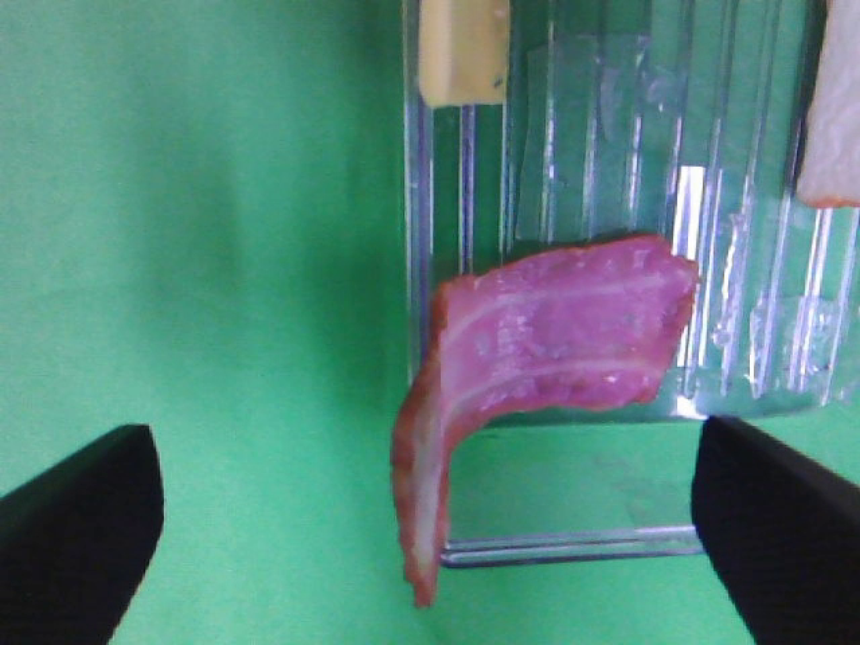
How far off is the cheese at x=828, y=184 from the hand's fingertips? In cm, please. Tell me briefly. -> Something like 12.1 centimetres.
